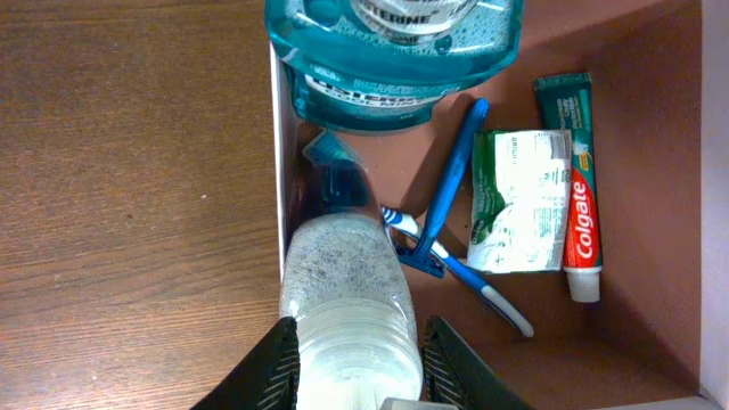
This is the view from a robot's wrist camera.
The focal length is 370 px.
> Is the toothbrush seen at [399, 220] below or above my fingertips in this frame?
Above
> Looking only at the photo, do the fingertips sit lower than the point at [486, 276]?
Yes
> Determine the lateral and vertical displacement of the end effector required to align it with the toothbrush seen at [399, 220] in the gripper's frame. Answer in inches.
Right 0.8 inches / down 1.4 inches
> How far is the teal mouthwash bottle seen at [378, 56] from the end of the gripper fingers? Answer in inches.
Roughly 2.9 inches
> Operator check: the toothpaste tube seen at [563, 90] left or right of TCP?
Right
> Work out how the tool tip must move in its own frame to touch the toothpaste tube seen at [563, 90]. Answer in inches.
Right 5.0 inches / up 1.4 inches / forward 6.7 inches
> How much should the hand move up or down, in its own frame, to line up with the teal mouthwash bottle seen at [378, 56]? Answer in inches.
Up 2.5 inches
